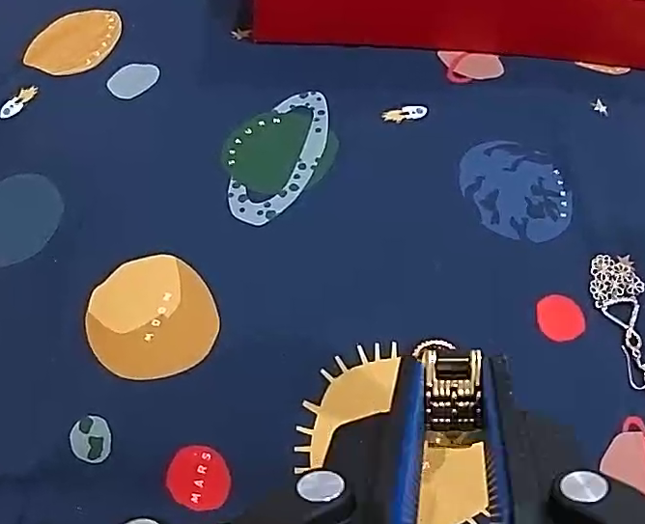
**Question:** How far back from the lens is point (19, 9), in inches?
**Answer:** ~11.0 in.

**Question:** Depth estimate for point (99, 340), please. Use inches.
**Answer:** ~7.4 in.

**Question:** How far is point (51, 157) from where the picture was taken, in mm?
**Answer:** ~225 mm.

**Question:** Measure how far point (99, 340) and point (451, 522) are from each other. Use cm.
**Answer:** ~12.5 cm.

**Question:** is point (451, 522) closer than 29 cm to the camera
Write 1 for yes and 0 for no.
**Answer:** 1

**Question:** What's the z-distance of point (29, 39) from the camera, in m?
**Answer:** ~0.265 m.

